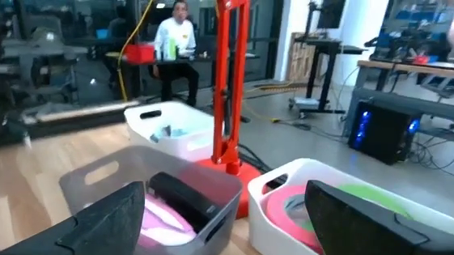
Operator: lateral offset of the pink tape roll at (x=283, y=194) from the gripper fingers?
a. left by 9cm b. right by 9cm
Robot: b.
Operator: How do I reposition the tool tip sideways and up or down so it's aimed at the green roll at (x=371, y=193)?
a. right by 18cm and up by 10cm b. left by 18cm and down by 10cm c. left by 18cm and up by 10cm d. right by 18cm and down by 10cm
Robot: d.
Operator: What's the distance from the claw tips to the white bin at (x=189, y=146)?
a. 36cm b. 20cm
Robot: a.
Operator: camera to the pink tape roll at (x=283, y=194) distance pls
a. 76cm b. 35cm
Robot: b.
